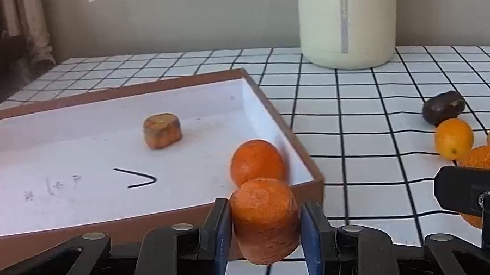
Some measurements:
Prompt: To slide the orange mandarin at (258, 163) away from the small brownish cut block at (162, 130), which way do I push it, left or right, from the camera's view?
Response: right

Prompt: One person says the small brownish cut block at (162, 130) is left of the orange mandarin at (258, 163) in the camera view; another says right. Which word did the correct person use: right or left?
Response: left

